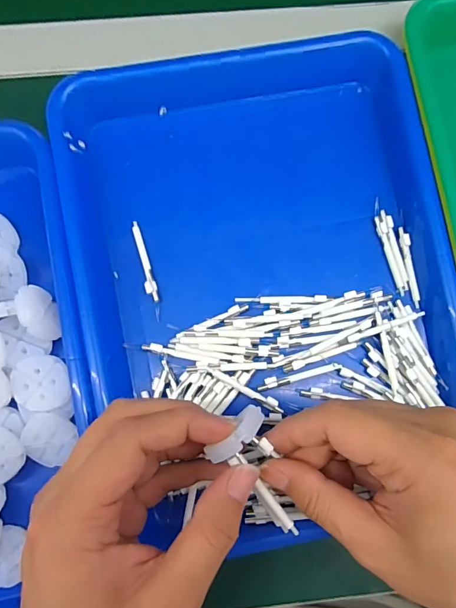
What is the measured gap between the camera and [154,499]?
0.224m

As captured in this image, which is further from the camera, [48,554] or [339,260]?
[339,260]

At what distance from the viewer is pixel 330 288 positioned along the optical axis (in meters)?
0.295

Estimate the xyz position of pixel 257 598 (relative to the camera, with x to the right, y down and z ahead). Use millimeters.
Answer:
(21, 206, 256)

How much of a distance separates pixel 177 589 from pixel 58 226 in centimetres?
23.3

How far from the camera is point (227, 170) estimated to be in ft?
1.089

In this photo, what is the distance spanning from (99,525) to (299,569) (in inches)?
6.66

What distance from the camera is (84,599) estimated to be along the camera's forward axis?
153 mm

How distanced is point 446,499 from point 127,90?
0.330m

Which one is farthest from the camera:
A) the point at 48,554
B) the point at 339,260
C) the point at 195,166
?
the point at 195,166

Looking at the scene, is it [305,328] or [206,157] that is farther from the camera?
[206,157]

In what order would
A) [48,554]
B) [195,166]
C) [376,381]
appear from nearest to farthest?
[48,554], [376,381], [195,166]

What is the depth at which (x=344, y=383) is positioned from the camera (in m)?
0.275

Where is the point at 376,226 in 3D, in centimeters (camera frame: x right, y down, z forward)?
(11.0, -5.4, 29.9)

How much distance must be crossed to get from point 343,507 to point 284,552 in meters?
0.109

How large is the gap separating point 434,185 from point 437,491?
0.693 ft

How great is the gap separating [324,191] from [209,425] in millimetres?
205

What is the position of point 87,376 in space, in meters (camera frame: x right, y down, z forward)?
(-0.089, 0.049, 0.271)

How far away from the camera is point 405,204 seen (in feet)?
0.972

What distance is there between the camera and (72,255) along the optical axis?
0.288m

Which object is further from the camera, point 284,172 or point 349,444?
point 284,172

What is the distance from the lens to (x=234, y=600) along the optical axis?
0.254 m

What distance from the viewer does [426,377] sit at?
0.266 metres
